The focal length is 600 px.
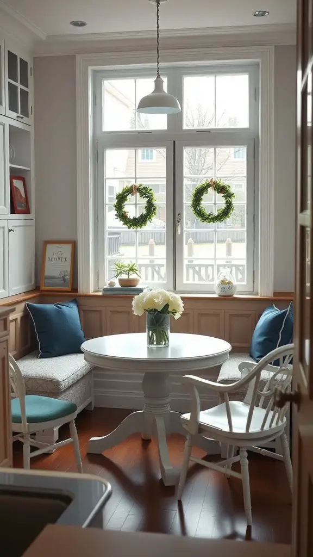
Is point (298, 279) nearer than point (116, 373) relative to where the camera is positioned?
Yes

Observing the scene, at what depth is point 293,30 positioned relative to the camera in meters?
4.68

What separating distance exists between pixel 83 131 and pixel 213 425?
9.62ft

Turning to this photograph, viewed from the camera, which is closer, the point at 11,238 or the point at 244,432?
the point at 244,432

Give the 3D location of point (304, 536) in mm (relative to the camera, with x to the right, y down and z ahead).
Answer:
(301, 523, 1216)

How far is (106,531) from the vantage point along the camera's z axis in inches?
41.1

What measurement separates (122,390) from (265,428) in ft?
6.95

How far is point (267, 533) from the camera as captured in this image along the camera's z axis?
2.96m

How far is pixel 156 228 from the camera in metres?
5.18

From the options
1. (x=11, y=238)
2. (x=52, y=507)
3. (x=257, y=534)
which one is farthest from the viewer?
(x=11, y=238)

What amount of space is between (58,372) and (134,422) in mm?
683

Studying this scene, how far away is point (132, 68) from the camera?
5094 mm

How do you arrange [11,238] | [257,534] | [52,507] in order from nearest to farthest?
1. [52,507]
2. [257,534]
3. [11,238]

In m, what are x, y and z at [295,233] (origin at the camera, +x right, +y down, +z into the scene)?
(0.34, -0.11, 1.46)

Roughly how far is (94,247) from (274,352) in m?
2.55

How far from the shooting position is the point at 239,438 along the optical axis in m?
3.04

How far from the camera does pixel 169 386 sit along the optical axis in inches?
151

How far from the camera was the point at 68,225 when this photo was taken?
206 inches

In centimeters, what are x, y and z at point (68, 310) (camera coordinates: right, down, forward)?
(-71, 26, 483)

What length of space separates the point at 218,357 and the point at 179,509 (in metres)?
0.88

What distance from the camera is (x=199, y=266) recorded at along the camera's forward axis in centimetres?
514

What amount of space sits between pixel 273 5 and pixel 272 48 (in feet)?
1.81

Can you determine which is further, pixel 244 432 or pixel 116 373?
pixel 116 373
